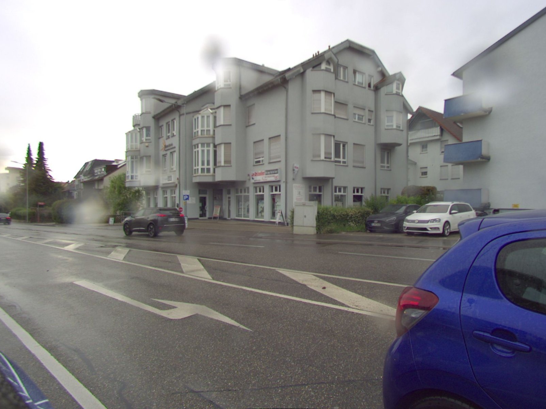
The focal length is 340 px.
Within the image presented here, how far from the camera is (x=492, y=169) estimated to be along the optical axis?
747 inches

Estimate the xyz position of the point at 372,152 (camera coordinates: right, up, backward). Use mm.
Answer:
(7976, 3998, -26932)

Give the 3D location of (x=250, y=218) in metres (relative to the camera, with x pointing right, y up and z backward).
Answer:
(-1.69, -1.01, -25.69)

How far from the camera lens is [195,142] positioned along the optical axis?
2790 centimetres

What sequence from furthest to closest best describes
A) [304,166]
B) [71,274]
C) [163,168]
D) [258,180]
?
[163,168], [258,180], [304,166], [71,274]

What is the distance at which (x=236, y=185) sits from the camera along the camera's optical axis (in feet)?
90.2

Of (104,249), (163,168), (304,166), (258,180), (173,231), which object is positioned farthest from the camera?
(163,168)

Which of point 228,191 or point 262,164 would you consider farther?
point 228,191

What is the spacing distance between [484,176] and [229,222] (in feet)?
58.1

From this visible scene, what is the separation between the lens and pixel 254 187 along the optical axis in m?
25.4

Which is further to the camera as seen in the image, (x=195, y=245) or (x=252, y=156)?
(x=252, y=156)

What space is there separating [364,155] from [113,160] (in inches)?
2678

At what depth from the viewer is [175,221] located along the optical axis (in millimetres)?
16579

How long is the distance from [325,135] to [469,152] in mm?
8506

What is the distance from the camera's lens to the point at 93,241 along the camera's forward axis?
1674 cm

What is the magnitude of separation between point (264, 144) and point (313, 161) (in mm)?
4084

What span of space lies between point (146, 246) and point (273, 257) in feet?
20.8

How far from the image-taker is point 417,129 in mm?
40828

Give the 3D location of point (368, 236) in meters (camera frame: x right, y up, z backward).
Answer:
(4.20, -1.37, -14.89)

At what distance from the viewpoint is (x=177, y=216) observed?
54.6ft

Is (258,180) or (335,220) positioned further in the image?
(258,180)

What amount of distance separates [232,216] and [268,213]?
5144mm

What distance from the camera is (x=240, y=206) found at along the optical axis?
2780 cm
